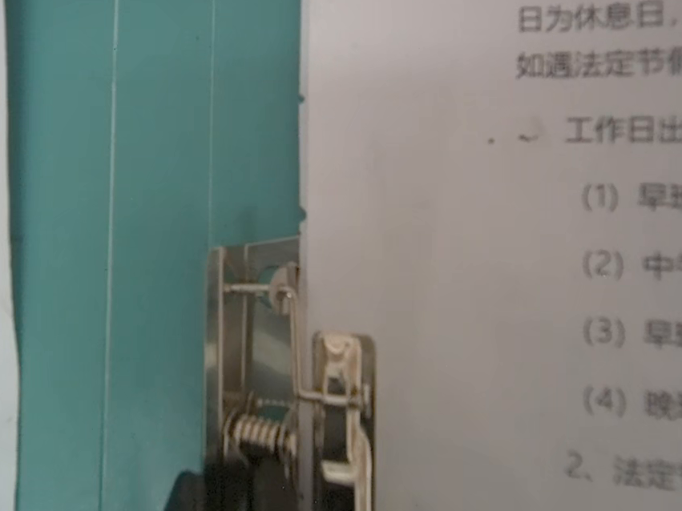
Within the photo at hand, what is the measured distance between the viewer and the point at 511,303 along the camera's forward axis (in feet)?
0.311

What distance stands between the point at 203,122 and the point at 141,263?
0.090 ft

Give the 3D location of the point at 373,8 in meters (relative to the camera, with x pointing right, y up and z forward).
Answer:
(0.005, 0.040, 0.091)

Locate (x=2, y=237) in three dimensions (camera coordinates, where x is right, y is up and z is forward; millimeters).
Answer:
(-68, 3, 97)

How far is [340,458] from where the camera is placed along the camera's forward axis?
96mm

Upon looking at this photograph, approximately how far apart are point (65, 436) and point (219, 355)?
1.44 inches

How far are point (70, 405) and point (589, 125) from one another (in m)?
0.101

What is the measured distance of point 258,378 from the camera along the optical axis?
0.096 m

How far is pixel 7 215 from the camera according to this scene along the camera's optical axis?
0.097 m

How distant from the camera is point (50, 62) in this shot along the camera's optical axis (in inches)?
3.68

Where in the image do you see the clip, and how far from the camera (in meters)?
(263,355), 0.095 meters

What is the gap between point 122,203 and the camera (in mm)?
95

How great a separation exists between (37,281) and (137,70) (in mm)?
44

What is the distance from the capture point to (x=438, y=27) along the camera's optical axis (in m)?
0.092

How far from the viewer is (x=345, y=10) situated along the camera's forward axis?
0.091m
